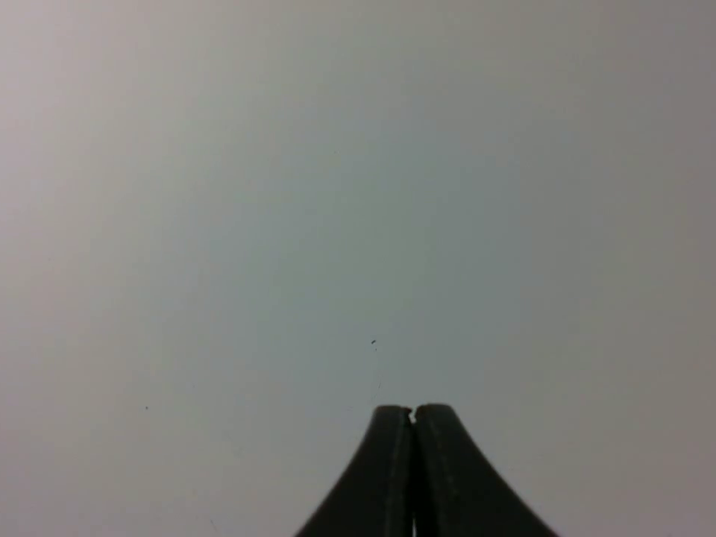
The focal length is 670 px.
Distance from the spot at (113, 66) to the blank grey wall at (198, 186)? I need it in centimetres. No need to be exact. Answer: Looks like 7 centimetres.
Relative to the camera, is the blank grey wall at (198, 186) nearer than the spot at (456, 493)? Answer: No
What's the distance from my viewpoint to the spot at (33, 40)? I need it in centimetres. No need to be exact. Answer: 35 centimetres from the camera.
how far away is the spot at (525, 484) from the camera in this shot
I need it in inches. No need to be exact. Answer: Its depth is about 12 inches.
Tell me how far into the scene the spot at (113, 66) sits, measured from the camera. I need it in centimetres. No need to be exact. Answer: It's roughly 34 centimetres from the lens.
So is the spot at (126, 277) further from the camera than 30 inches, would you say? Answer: No
